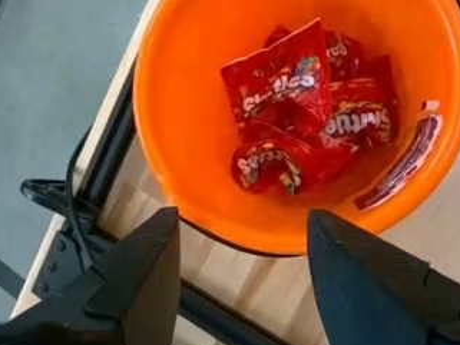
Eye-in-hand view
How far to the left or right of where the gripper is pointing is the red packs seen at (305, 113)?
1) 0.051 m to the right 2) 0.051 m to the left
1
how far away is the red packs seen at (305, 113) from the camera in this shot
1) 0.279 m 2) 0.429 m 3) 0.182 m
1
